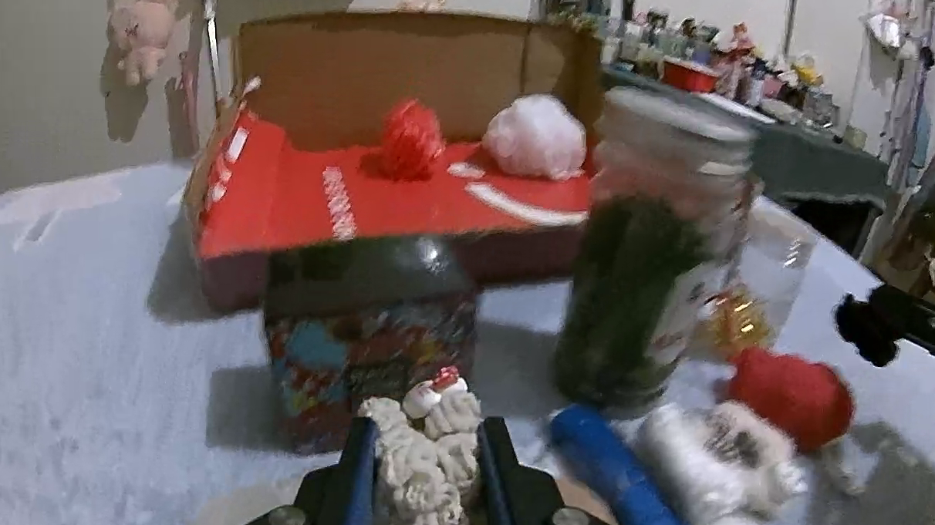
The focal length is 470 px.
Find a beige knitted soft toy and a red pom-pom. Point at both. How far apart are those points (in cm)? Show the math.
Beige knitted soft toy: at (426, 493), depth ≈ 10.3 cm
Red pom-pom: at (410, 138), depth ≈ 35.0 cm
Gap across the image ≈ 17.6 cm
Depth gap = 35.0 − 10.3 = 24.7 cm
Total distance = √(gap across the image² + depth gap²) = √(17.6² + 24.7²) = 30.3 cm
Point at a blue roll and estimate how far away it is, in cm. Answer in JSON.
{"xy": [619, 486], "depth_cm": 14.6}
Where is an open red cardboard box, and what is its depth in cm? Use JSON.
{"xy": [349, 207], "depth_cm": 33.0}
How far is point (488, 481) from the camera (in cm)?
10.0
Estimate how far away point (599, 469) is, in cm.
15.5
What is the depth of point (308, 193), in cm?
34.8
